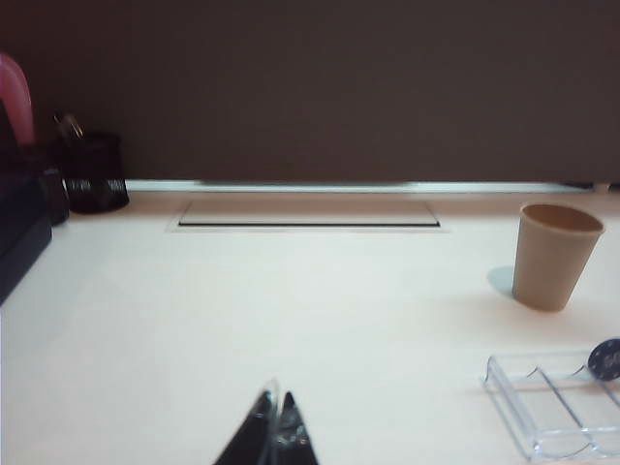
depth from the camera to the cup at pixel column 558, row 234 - 0.398 m
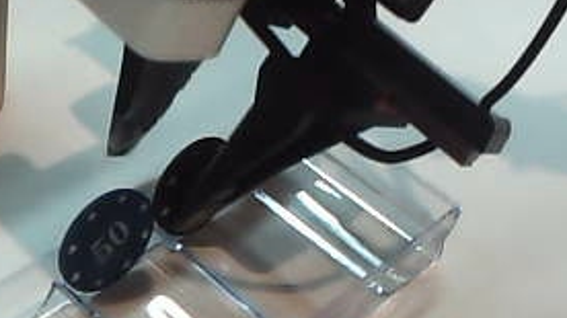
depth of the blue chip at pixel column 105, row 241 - 0.298 m
